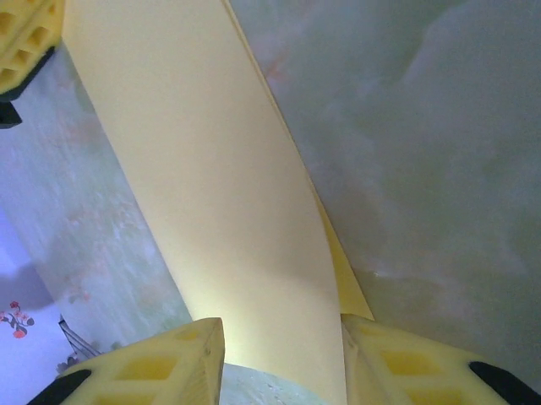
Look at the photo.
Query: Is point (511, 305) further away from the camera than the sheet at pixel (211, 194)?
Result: No
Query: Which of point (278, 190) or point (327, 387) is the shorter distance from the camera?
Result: Point (278, 190)
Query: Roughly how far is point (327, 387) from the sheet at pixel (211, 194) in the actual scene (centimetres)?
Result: 8.3cm
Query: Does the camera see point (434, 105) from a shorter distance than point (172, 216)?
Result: Yes
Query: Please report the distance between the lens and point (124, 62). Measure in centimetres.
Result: 12.4cm
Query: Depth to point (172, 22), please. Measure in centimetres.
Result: 9.8cm
